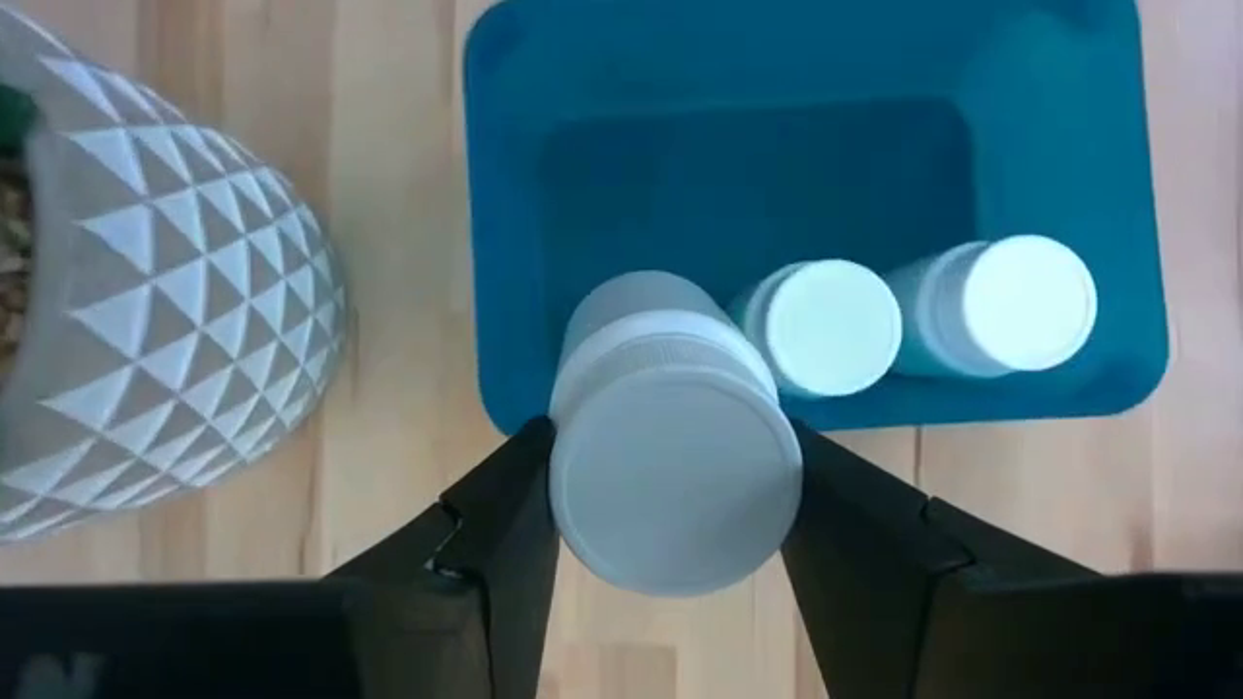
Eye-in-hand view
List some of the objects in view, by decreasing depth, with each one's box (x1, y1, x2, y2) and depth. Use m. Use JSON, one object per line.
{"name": "blue plastic tray", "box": [464, 0, 1167, 433], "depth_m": 0.239}
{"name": "white textured plant pot", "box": [0, 8, 346, 542], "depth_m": 0.144}

